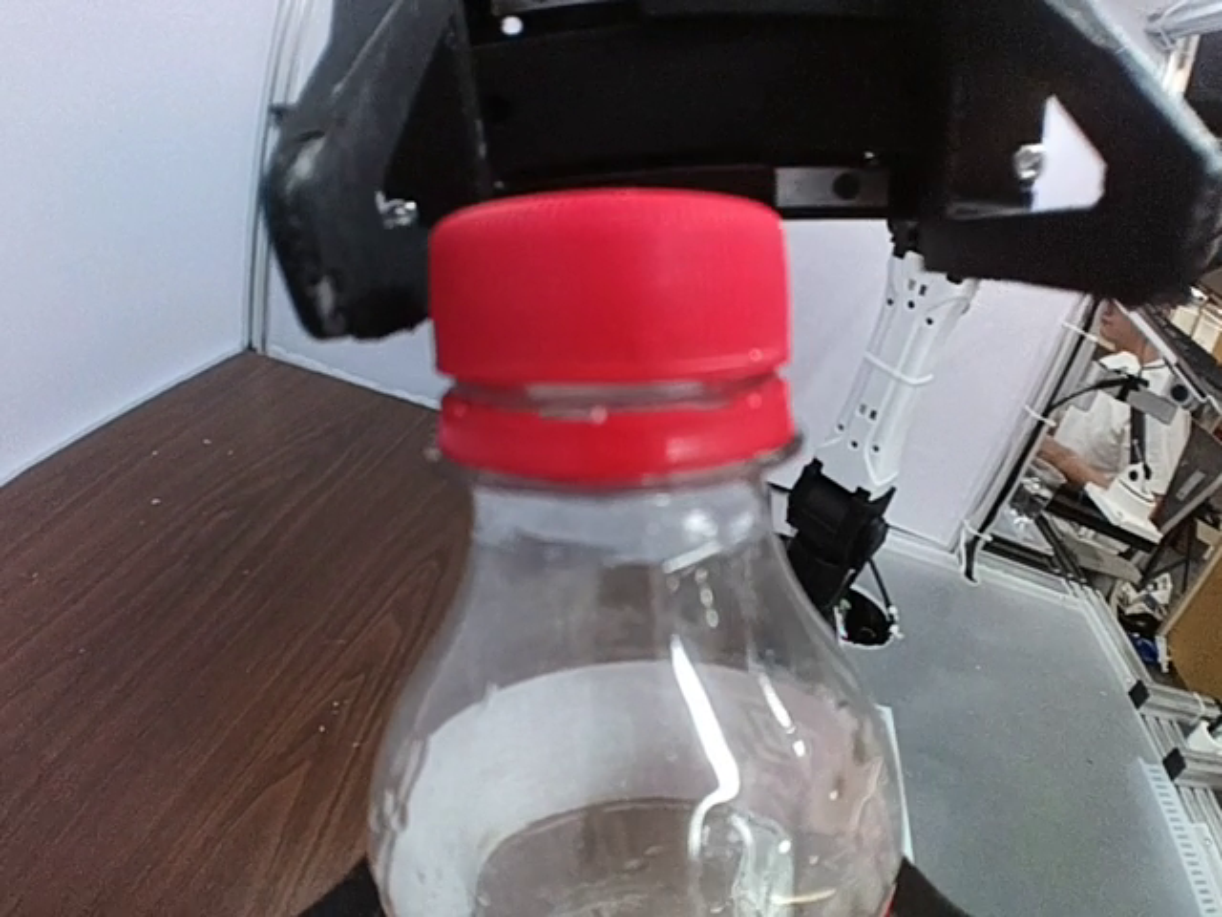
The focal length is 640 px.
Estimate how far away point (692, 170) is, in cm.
11.1
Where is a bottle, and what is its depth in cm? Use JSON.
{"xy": [634, 730], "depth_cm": 5.4}
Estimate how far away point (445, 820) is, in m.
0.053
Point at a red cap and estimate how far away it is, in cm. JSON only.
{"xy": [575, 287], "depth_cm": 4.8}
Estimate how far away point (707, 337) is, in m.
0.051
